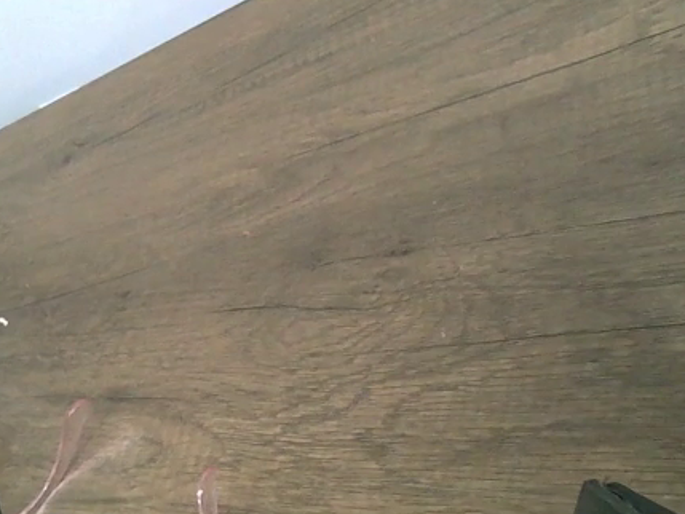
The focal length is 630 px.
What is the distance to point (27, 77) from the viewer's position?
572mm

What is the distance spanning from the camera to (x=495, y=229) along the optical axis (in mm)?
241

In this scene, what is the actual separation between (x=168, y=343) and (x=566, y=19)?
23.1 centimetres

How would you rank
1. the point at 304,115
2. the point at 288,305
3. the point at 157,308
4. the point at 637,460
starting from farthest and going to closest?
the point at 304,115 > the point at 157,308 > the point at 288,305 > the point at 637,460

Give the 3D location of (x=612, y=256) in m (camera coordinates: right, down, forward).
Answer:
(0.087, 0.000, 0.213)

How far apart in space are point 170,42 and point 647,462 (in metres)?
0.445

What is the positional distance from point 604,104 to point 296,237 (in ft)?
0.450

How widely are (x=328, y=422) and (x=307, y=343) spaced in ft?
0.122

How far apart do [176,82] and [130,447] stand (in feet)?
0.905

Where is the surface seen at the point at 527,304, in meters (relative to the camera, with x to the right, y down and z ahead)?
(0.062, 0.016, 0.218)

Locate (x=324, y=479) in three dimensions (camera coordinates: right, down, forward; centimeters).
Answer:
(-0.6, 8.0, 21.9)

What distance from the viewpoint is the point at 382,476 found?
0.209 metres

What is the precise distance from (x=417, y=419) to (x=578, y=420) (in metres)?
0.051

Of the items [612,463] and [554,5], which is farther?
[554,5]

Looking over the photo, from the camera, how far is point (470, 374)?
0.704 ft

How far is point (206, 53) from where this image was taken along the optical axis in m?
0.444

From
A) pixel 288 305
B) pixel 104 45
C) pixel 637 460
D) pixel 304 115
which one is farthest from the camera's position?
pixel 104 45

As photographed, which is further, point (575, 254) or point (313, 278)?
point (313, 278)

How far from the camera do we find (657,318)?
0.195 m

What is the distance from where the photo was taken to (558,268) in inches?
8.66

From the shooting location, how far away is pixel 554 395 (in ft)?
0.647

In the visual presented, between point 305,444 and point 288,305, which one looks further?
point 288,305

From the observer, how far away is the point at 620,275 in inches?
8.19
